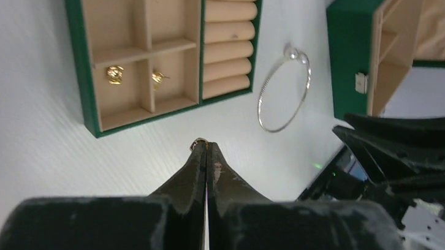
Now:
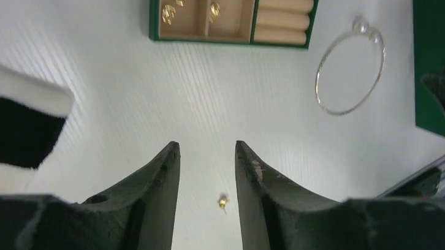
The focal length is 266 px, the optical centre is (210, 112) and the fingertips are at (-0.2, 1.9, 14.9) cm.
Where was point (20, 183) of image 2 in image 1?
out of view
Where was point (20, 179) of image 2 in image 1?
out of view
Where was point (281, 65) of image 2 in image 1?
[229, 111]
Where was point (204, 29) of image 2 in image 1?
[149, 102]
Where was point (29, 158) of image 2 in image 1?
out of view
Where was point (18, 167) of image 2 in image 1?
out of view
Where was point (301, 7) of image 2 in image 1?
[242, 53]
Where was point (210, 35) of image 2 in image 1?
[156, 106]
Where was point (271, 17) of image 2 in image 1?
[216, 71]
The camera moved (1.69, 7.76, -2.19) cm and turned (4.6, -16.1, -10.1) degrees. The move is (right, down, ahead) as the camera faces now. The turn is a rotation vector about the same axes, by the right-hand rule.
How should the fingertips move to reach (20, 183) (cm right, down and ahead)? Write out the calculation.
Same point in image 1: out of view, so can't triangulate
Depth ≈ 22.0 cm
Right of the camera ≈ -15.9 cm
Down from the camera ≈ 5.9 cm
From the fingertips = (right, down, depth) - fingertips = (-15.9, 5.9, 22.0) - (-0.2, 1.9, 14.9) = (-15.7, 4.0, 7.1) cm
Is that point where the fingertips would close? no
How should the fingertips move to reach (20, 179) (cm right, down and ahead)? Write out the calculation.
Same point in image 1: out of view, so can't triangulate
Depth ≈ 21.9 cm
Right of the camera ≈ -15.8 cm
Down from the camera ≈ 5.6 cm
From the fingertips = (right, down, depth) - fingertips = (-15.8, 5.6, 21.9) - (-0.2, 1.9, 14.9) = (-15.6, 3.7, 7.0) cm
Is that point where the fingertips would close? no
